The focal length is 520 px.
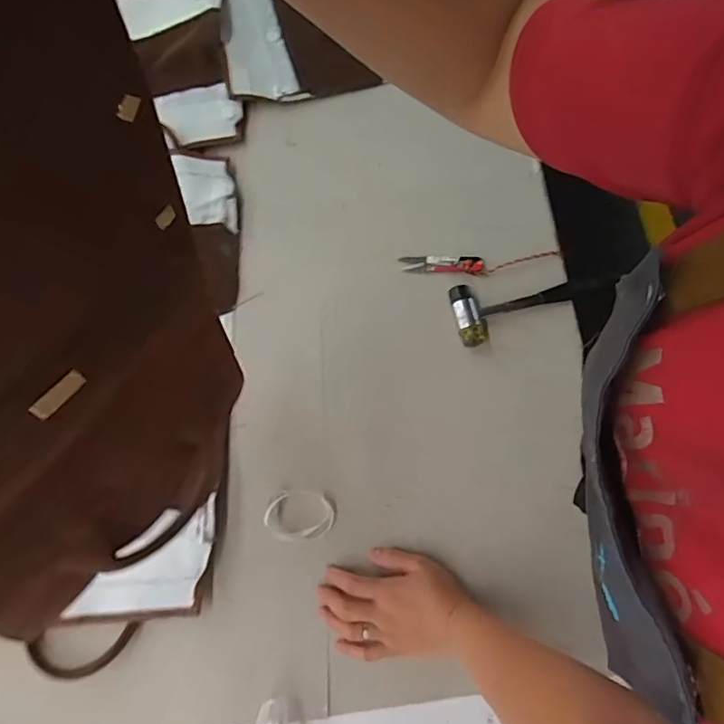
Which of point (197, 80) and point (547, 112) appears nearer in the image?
point (547, 112)

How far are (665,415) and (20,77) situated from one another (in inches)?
13.94

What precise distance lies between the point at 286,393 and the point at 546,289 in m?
0.33

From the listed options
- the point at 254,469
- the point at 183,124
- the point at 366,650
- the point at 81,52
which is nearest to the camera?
the point at 81,52

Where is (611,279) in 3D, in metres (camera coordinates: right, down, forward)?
(0.300, -0.099, 0.588)

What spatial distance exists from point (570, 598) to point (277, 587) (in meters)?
0.29

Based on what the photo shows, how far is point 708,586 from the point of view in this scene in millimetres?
207

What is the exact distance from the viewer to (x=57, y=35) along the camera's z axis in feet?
0.84

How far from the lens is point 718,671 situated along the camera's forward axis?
7.90 inches

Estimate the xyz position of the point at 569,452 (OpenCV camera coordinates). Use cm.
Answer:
(22.6, 9.6, 55.4)

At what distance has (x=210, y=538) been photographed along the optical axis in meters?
0.57

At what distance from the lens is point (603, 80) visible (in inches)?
9.77

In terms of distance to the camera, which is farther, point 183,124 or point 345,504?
point 183,124

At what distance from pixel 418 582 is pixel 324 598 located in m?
0.10

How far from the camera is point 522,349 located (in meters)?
0.59

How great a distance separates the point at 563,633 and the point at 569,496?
0.12 metres

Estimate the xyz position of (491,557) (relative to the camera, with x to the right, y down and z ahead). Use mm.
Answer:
(138, 197, 551)

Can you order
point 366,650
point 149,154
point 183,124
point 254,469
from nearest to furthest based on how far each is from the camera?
point 149,154 < point 366,650 < point 254,469 < point 183,124

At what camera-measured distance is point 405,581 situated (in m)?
0.53

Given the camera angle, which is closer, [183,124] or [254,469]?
[254,469]

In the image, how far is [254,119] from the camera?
0.70 meters

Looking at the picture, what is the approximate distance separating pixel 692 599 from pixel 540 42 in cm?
26.9

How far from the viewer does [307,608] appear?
1.864ft
